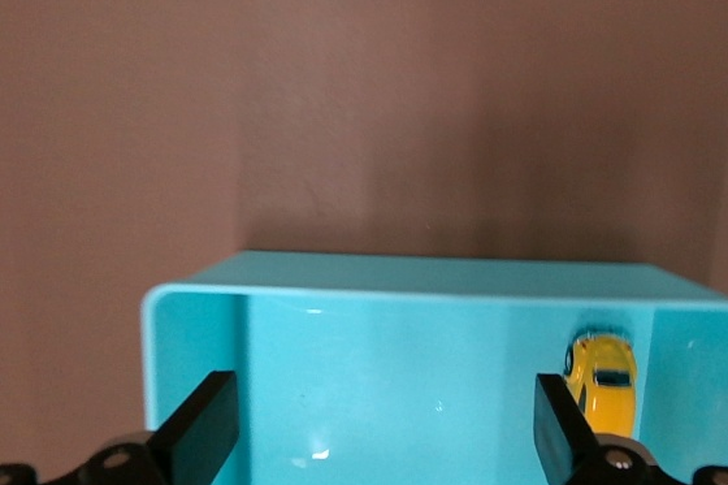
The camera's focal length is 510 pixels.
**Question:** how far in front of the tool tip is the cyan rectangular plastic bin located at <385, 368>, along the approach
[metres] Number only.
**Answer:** 0.172

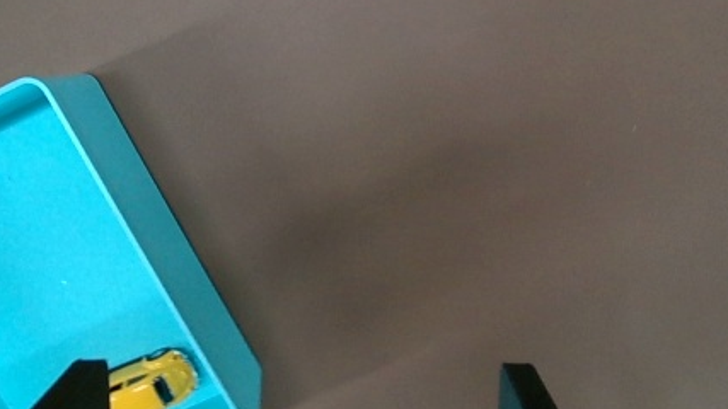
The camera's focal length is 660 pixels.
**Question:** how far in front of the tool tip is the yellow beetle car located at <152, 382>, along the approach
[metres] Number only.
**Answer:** 0.338

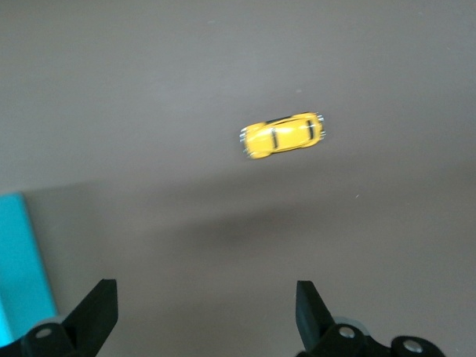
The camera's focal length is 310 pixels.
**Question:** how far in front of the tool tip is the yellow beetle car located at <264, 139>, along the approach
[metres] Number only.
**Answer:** 0.248

